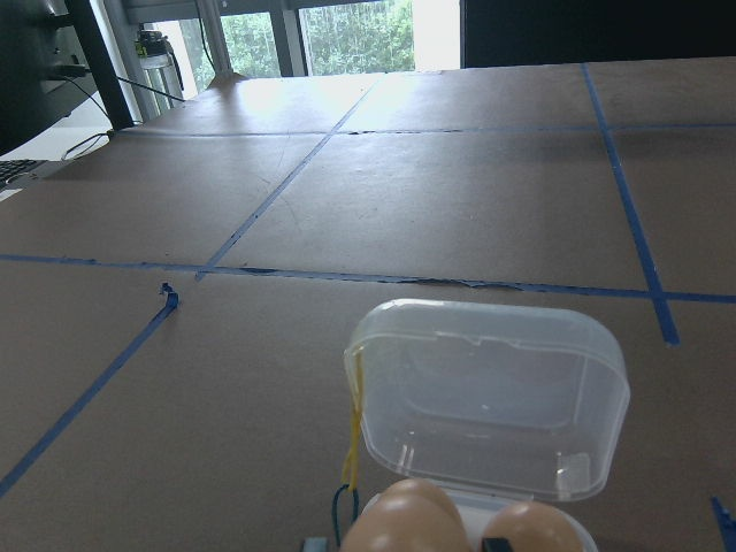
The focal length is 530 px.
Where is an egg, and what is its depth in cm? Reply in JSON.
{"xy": [533, 526], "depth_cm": 20.7}
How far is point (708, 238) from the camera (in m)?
0.48
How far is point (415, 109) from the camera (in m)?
0.92
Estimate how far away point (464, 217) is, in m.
0.56
